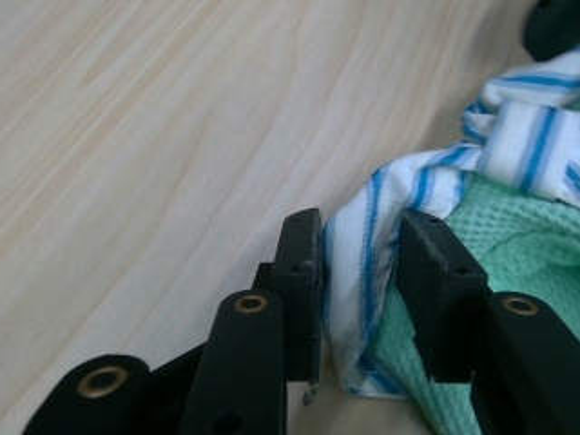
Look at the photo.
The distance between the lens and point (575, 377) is 48 millimeters.
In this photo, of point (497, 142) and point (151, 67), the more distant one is point (151, 67).
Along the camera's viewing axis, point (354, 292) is 90 millimeters out.
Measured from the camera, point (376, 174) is 95 millimeters away.
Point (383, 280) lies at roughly 93 millimeters from the camera.
